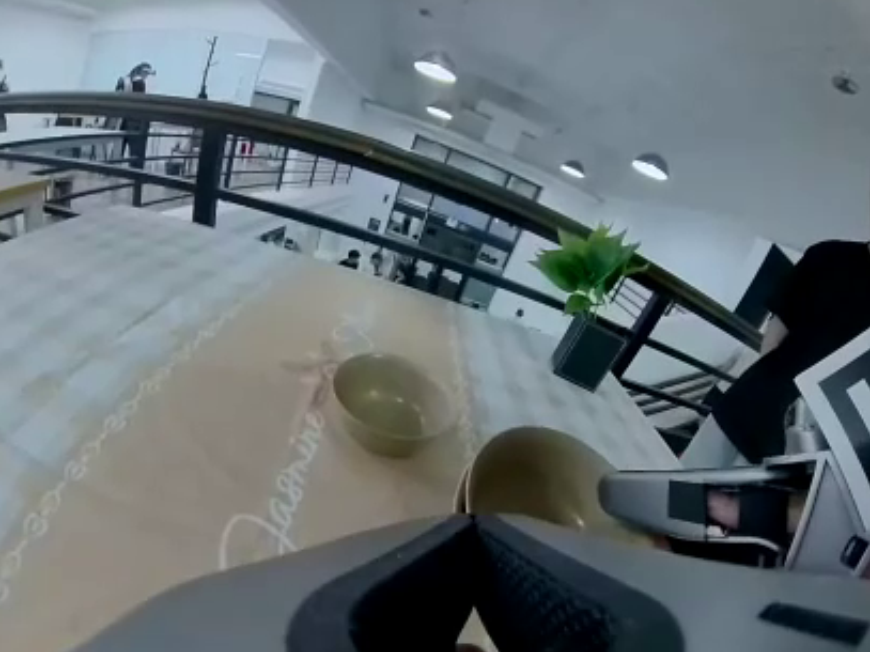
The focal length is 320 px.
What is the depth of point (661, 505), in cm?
14.0
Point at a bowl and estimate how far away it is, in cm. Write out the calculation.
Location: (394, 409)
Opposite edges: (346, 361), (426, 441)
Size in the image = sqrt((426 - 346)^2 + (441 - 361)^2) = 113 px
True size ≈ 11.1 cm
Depth = focal length * true size / size in the image = 320 * 11.1 / 113 = 31.4 cm
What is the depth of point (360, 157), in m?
0.667
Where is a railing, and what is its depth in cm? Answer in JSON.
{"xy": [219, 127], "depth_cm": 56.9}
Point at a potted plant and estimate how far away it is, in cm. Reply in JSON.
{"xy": [593, 264], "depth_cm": 45.7}
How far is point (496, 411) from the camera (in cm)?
41.3
